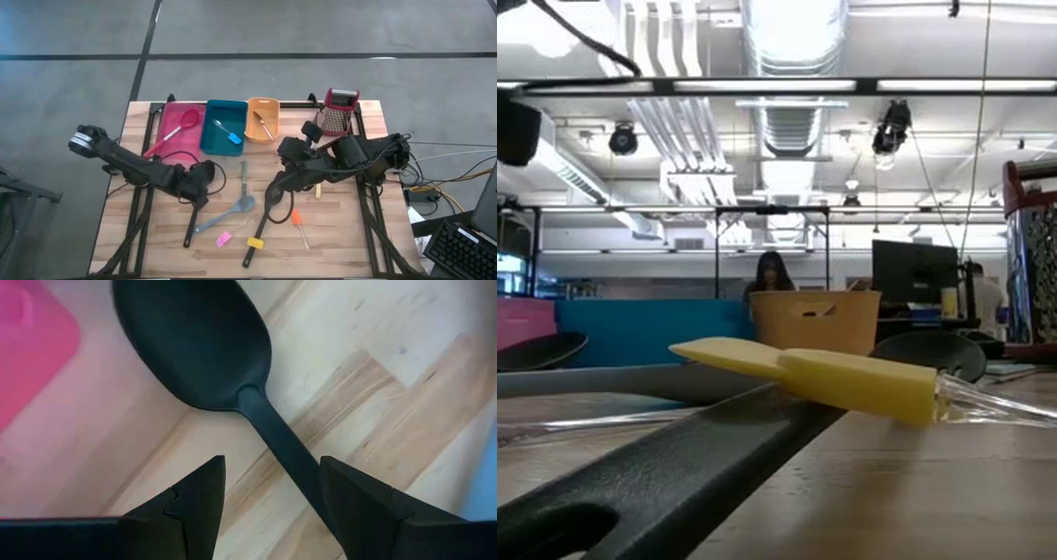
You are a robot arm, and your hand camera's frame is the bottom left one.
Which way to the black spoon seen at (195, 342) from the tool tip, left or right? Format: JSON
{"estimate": "left"}
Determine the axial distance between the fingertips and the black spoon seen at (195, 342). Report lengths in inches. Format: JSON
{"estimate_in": 1.9}
